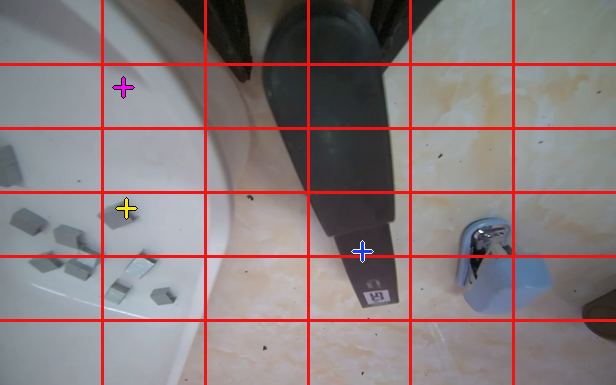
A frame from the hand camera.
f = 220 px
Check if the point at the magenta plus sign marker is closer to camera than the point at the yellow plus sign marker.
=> yep
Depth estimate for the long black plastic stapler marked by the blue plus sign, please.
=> 9.4 cm
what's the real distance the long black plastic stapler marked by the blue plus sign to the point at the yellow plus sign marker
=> 14.9 cm
